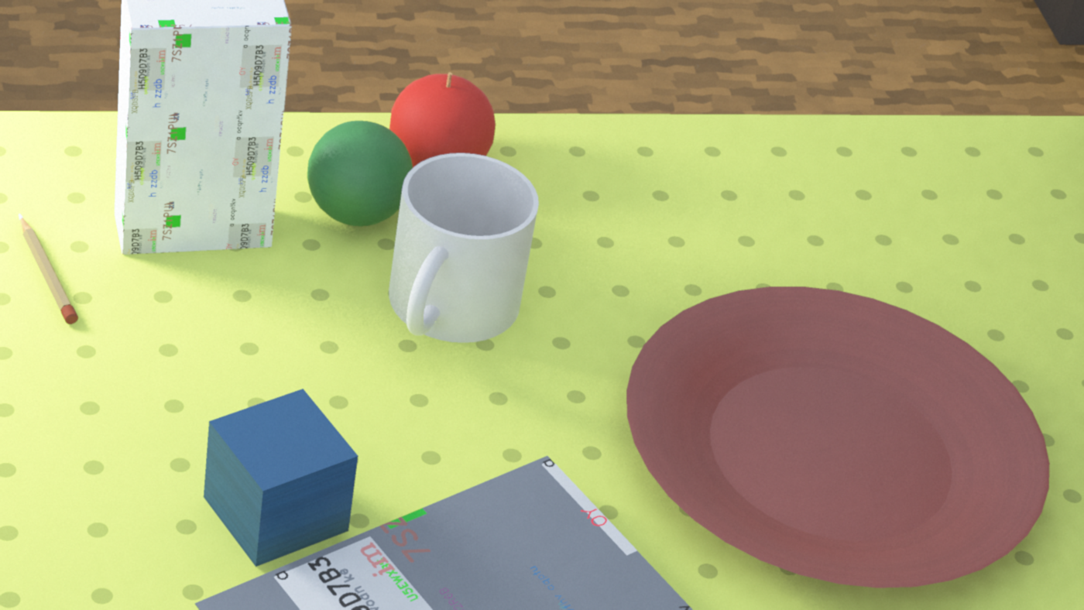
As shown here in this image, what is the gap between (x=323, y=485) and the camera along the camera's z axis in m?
1.29

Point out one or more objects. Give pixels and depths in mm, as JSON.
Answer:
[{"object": "mug", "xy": [459, 267], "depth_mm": 1426}, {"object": "plate", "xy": [838, 436], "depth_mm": 1443}]

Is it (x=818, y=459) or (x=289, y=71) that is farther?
(x=289, y=71)

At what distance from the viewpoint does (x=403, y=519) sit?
1.32 m

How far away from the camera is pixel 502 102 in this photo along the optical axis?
314.0 centimetres

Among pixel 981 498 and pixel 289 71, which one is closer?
pixel 981 498

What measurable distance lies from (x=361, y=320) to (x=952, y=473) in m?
0.37

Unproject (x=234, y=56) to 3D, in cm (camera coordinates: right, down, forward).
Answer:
(-17.9, -14.4, 140.2)

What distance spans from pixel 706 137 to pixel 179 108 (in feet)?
1.33

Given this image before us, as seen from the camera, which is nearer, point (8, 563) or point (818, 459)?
point (8, 563)

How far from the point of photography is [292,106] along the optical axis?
306.9 cm

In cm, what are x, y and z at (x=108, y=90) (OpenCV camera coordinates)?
(-54.5, -26.9, 303.9)

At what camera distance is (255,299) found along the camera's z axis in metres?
1.47

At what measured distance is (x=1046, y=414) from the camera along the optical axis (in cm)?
149.1

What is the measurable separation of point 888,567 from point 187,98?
1.595 ft

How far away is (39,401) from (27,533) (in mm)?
103

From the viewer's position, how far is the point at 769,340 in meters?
1.49

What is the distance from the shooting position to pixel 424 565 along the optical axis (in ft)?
4.26
